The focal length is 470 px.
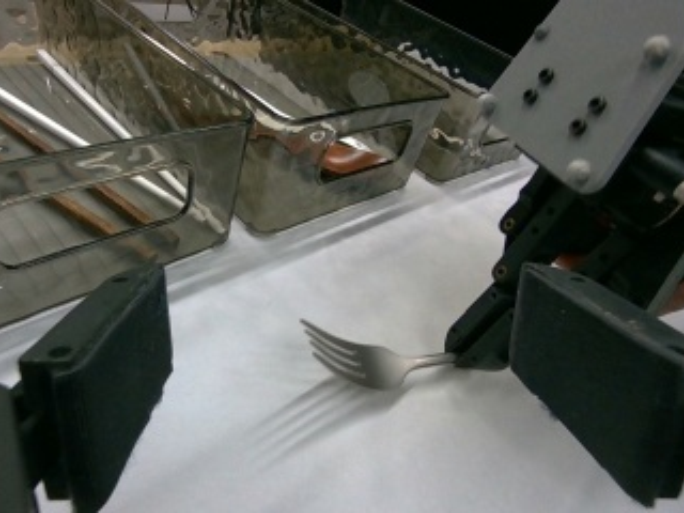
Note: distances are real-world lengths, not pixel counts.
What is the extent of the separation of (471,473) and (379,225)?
0.166m

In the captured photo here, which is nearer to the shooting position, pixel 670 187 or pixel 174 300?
pixel 670 187

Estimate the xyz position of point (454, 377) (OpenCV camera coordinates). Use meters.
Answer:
(0.055, 0.060, 0.235)

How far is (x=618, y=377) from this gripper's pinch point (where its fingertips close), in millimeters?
59

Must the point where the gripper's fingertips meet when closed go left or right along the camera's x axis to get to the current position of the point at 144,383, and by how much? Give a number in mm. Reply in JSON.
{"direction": "left", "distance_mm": 36}

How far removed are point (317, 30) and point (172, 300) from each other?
0.979ft

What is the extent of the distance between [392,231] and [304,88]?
190mm

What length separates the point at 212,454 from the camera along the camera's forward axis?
0.557ft

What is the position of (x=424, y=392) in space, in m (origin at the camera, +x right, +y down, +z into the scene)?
(0.038, 0.064, 0.222)

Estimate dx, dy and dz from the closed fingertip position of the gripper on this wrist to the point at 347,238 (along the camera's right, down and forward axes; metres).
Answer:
(0.002, -0.019, 0.181)

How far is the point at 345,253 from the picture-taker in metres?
0.284

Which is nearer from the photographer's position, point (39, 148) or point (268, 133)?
point (268, 133)

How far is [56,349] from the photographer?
6.3 centimetres

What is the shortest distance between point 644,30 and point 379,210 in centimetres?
20.6

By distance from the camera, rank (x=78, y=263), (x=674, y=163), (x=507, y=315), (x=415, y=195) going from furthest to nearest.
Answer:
(x=415, y=195) > (x=507, y=315) > (x=78, y=263) > (x=674, y=163)

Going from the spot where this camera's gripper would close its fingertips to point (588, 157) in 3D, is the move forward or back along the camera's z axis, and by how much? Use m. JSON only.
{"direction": "forward", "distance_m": 0.032}

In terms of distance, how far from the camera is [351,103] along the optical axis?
1.288 ft

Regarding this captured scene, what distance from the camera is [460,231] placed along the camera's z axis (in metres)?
0.342

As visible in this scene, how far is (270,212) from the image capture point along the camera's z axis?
0.852ft

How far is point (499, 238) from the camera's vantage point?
0.351 m

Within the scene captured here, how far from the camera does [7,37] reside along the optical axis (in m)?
0.328

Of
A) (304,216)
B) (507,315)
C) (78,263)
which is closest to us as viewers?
(78,263)

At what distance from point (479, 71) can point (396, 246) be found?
0.906 ft

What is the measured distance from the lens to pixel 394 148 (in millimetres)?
326

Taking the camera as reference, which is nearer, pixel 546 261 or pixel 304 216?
pixel 546 261

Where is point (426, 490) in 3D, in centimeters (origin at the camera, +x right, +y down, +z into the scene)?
(3.3, 9.3, 18.6)

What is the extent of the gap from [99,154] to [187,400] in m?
0.101
